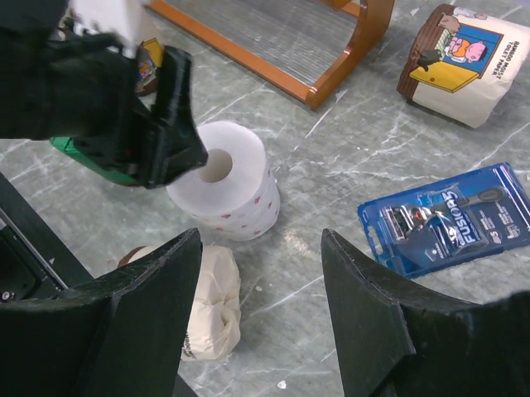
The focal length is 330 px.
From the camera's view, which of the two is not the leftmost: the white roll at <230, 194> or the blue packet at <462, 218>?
the blue packet
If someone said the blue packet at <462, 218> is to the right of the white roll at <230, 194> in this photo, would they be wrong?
no
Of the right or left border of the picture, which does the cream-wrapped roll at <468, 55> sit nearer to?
right
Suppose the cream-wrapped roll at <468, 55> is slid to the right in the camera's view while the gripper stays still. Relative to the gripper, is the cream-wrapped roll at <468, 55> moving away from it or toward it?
away from it
